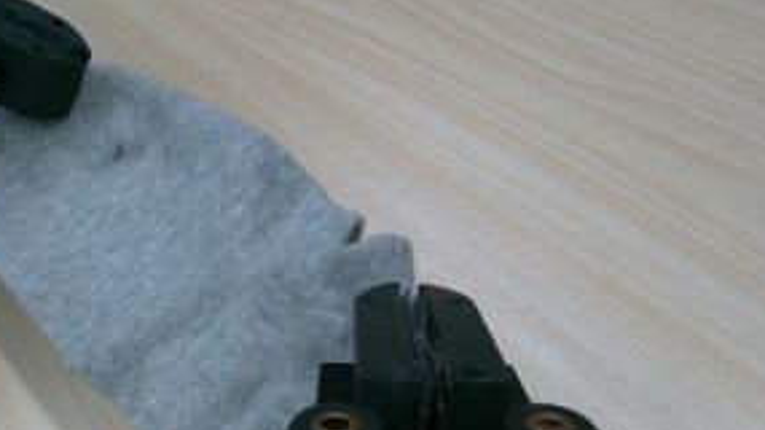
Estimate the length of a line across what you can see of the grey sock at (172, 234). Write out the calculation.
Actual size ≈ 7.4 cm
Edges: (70, 368), (253, 129)
Size in pixels = sqrt((253 - 70)^2 + (368 - 129)^2) = 301 px
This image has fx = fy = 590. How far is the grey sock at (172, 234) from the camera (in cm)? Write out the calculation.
Distance = focal length * actual size / size in pixels = 590 * 7.4 / 301 = 14.5 cm
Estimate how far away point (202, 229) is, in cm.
15.0
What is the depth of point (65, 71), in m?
0.161
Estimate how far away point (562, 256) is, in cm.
18.7
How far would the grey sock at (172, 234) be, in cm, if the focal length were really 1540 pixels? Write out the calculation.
Distance = focal length * actual size / size in pixels = 1540 * 7.4 / 301 = 37.9 cm
